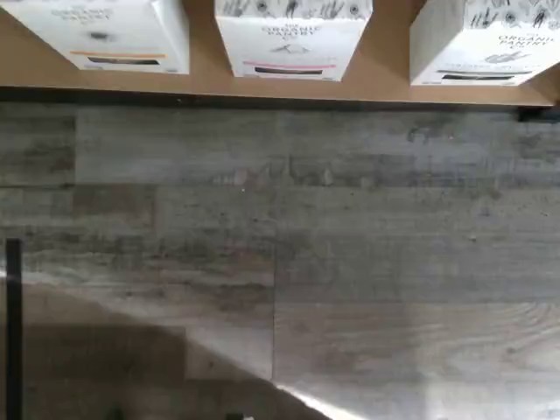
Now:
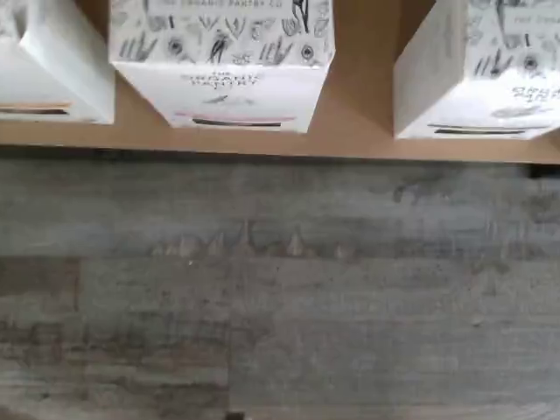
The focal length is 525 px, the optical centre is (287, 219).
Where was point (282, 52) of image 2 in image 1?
[336, 9]
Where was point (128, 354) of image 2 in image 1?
[195, 261]
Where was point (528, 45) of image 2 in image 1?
[509, 3]
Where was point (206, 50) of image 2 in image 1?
[282, 8]
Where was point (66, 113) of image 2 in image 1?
[157, 63]
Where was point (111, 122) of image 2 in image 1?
[187, 72]
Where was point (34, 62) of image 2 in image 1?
[156, 18]
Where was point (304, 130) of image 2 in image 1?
[339, 79]
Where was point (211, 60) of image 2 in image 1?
[286, 15]
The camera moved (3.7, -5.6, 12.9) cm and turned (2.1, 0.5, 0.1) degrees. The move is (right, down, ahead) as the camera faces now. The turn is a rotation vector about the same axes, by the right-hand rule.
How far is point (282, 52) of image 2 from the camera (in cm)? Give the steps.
Match in image 1: (336, 9)
Lens distortion: small
Without the rotation = (336, 9) rotated by (-2.1, -0.5, -0.1) degrees = (330, 31)
Disparity in x = 330 − 282 = 48 px
Pixels from centre = 330 − 287 = 43 px
Depth = (focal length × move right − pixels from centre × move ahead) ÷ disparity = (525 × 3.7 − 43 × 12.9) ÷ 48 = (1942.5 − 554.7) ÷ 48 = 1387.8 ÷ 48 = 28.9 cm
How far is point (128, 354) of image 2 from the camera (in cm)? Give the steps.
Match in image 1: (195, 261)
Lens distortion: small
Without the rotation = (195, 261) rotated by (-2.1, -0.5, -0.1) degrees = (190, 281)
Disparity in y = 281 − 354 = -73 px
Pixels from centre = 281 − 219 = 62 px
Depth = (focal length × move down − pixels from centre × move ahead) ÷ disparity = (525 × (-5.6) − 62 × 12.9) ÷ (-73) = (-2940 − 799.8) ÷ (-73) = -3739.8 ÷ (-73) = 51.2 cm
